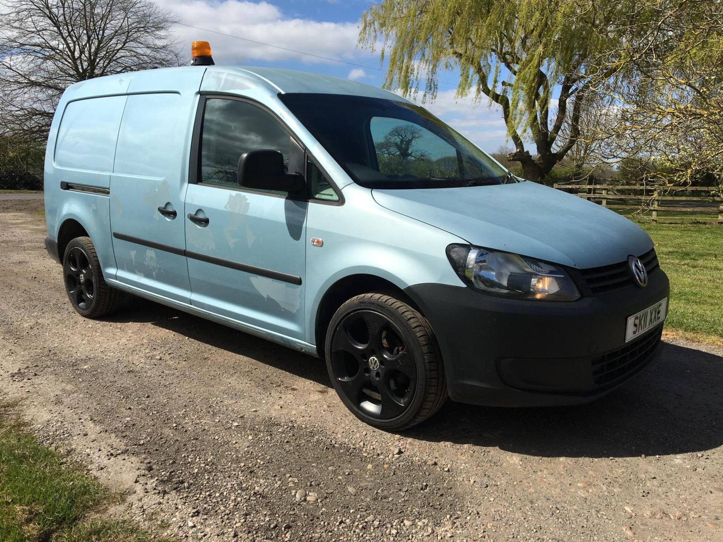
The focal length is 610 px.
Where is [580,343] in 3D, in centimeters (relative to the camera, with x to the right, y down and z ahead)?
(102, 34, 282)

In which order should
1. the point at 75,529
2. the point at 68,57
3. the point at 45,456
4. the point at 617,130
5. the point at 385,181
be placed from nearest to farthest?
1. the point at 75,529
2. the point at 45,456
3. the point at 385,181
4. the point at 617,130
5. the point at 68,57

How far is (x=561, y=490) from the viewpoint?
2.71m

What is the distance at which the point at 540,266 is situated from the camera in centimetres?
283

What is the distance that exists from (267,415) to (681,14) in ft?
25.4

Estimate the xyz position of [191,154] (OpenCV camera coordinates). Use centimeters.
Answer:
(-115, -79, 410)

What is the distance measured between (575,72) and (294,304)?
10801mm

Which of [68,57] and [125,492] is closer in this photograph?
[125,492]

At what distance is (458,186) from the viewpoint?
12.0 feet

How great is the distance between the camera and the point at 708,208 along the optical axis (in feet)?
63.4

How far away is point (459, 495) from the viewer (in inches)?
105

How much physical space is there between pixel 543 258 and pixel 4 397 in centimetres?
316

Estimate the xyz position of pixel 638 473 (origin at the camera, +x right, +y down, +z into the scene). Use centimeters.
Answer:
(130, 95, 285)

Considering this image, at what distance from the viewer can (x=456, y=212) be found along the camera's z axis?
10.1ft

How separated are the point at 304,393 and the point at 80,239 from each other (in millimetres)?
2743

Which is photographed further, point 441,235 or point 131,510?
point 441,235

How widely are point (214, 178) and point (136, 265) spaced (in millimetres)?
1128

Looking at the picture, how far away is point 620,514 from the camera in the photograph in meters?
2.53

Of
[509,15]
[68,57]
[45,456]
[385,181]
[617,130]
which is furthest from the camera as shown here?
[68,57]

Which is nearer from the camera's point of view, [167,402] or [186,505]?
[186,505]

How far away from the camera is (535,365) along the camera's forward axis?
2.83 meters

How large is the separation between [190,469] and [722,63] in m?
8.67

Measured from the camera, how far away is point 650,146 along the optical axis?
868 centimetres
